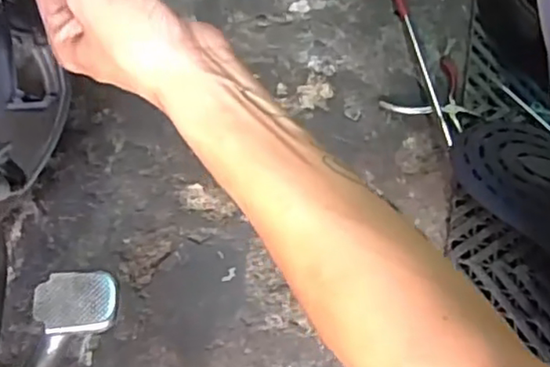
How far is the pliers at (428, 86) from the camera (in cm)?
76.6
